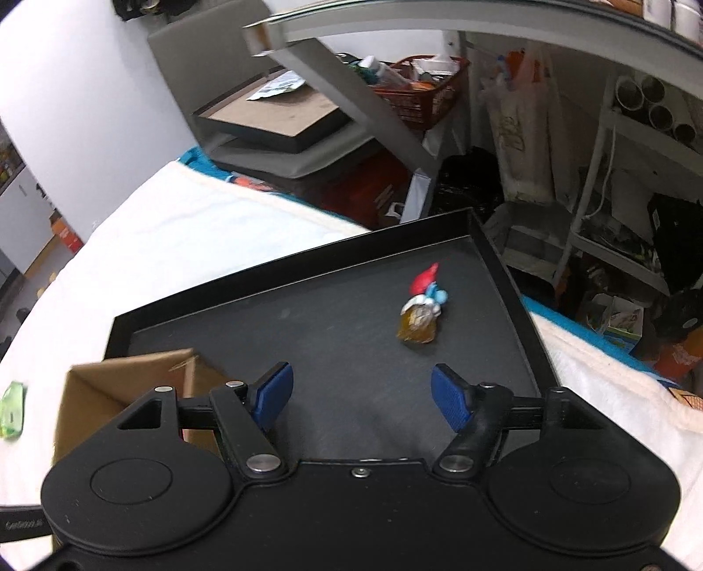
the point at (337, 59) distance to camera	12.1 inches
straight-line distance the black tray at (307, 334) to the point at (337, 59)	12.0 inches
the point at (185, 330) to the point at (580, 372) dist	14.0 inches
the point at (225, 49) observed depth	24.5 inches
